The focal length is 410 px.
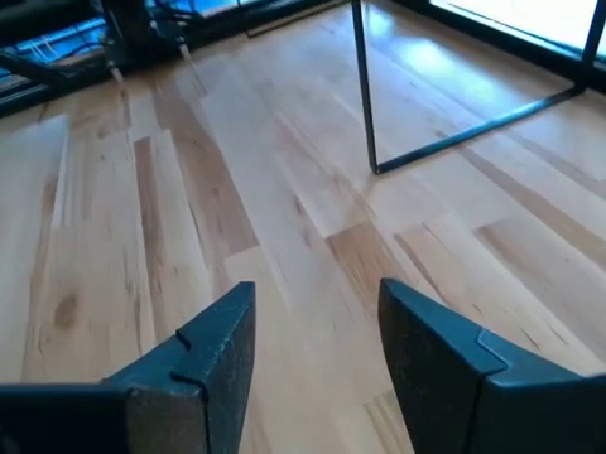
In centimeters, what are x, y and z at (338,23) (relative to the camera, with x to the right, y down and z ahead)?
(5.1, -29.4, 59.2)

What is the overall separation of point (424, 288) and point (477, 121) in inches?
7.41

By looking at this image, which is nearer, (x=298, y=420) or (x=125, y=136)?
(x=298, y=420)

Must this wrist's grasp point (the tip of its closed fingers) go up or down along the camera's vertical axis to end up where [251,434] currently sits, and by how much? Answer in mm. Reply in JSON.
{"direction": "down", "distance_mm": 91}

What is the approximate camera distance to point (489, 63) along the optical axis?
438mm

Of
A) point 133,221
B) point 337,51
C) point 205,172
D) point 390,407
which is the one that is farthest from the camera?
point 337,51

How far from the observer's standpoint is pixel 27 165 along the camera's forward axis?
1.531 feet

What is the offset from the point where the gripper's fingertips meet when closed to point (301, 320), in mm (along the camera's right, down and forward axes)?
(-5, 40, 149)

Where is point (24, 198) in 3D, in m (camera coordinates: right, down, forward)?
(-0.297, -0.030, 0.416)

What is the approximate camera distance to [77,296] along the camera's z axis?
304mm

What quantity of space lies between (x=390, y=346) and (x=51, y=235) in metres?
0.371

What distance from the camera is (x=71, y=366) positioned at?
0.261 metres

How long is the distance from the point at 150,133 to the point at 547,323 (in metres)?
0.421

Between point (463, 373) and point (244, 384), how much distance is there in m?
0.044

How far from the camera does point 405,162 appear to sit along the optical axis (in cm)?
34.7

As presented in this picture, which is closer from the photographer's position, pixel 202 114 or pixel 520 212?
pixel 520 212

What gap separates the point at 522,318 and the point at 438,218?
8.9 cm

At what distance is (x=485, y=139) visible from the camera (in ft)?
1.153

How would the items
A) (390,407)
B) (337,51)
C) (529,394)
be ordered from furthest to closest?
(337,51), (390,407), (529,394)

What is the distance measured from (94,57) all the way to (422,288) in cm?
61.7

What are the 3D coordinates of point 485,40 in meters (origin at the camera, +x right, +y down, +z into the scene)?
(0.204, -0.209, 0.469)

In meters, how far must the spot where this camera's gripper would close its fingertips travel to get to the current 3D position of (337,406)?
0.133

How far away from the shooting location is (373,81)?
1.493 feet

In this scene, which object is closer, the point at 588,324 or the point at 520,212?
the point at 588,324

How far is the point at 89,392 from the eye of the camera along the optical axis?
0.033 m

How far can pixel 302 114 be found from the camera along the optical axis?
433 millimetres

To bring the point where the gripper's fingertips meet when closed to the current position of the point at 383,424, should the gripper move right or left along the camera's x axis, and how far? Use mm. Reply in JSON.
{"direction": "right", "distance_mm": 36}
